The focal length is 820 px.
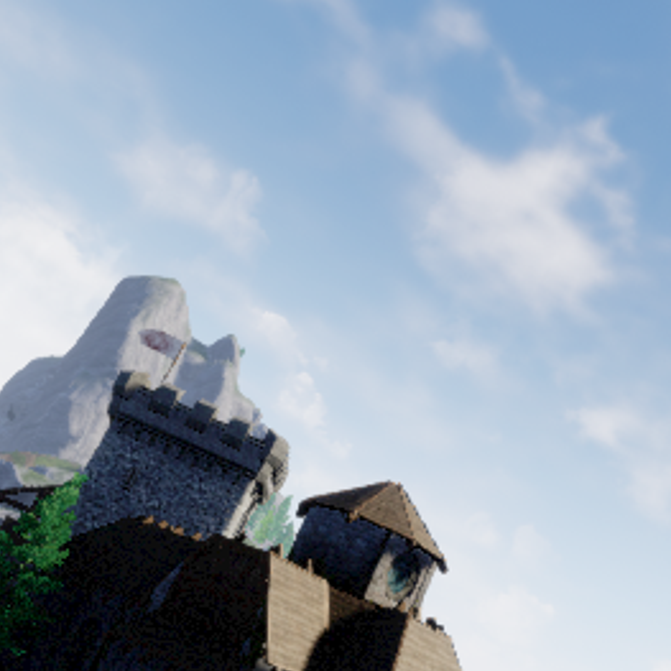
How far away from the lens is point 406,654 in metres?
26.8

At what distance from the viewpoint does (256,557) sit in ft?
90.8

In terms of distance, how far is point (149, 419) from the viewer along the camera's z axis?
189 ft

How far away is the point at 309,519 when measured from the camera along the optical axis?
3218cm

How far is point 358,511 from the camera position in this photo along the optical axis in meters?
30.6

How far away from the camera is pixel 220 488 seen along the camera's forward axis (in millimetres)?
56623

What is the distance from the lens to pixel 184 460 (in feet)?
187

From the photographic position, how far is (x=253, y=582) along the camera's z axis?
89.3 feet

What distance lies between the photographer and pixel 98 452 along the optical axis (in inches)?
2247
